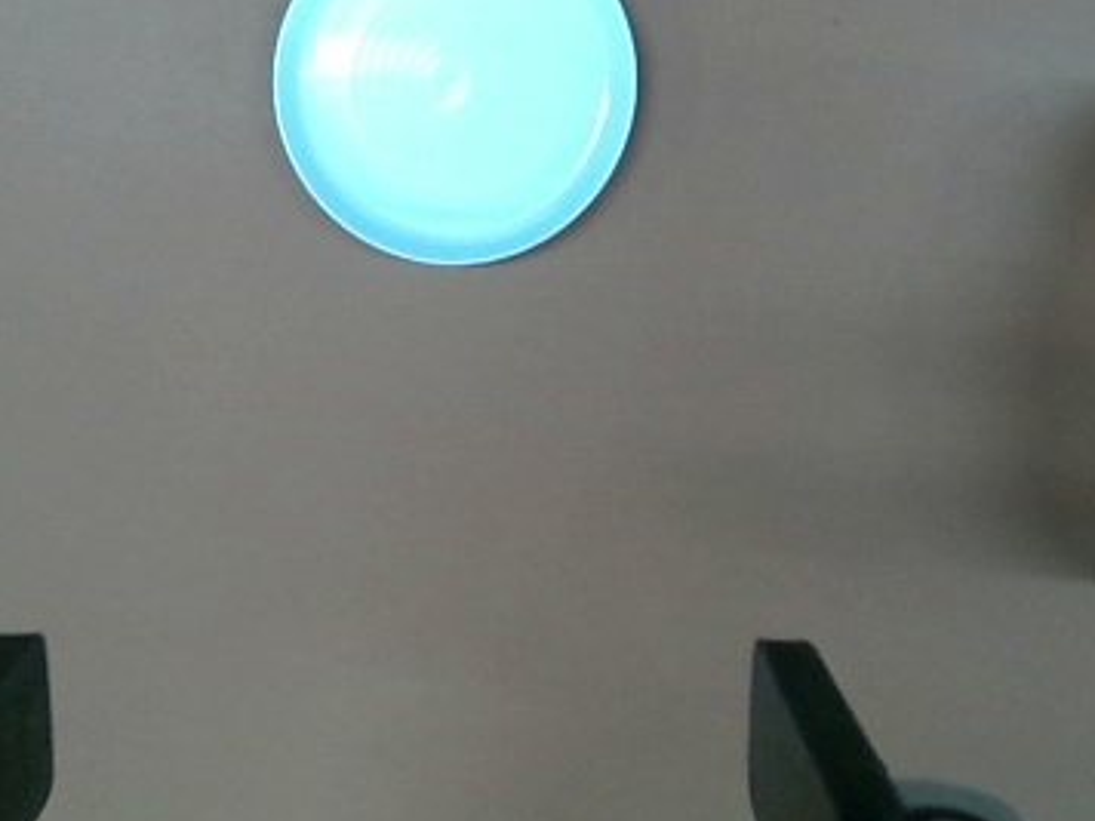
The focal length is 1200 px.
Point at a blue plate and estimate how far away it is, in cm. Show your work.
Location: (453, 59)
Edge pixels: (275, 81), (635, 81)
Size in the image = 635 − 275 = 360 px
Physical size ≈ 18.5 cm
Distance from the camera = focal length × physical size ÷ size in the image = 1200 × 18.5 ÷ 360 = 61.7 cm
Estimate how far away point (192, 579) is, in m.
0.659
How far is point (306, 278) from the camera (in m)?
0.639
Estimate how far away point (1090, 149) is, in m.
0.599
